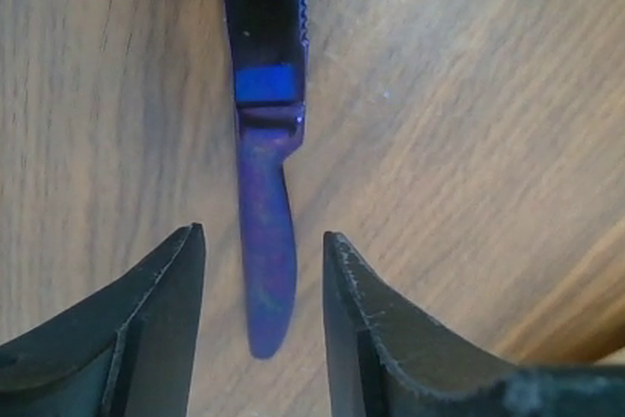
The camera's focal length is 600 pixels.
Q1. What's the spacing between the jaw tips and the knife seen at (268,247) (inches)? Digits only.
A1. 1.6

